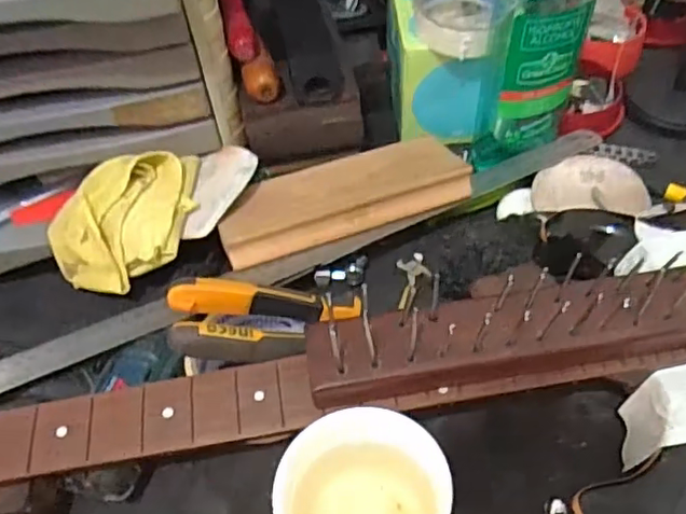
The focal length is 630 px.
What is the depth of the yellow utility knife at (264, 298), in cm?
41.9
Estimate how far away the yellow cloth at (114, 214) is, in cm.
49.8
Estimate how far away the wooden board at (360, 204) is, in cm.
50.7
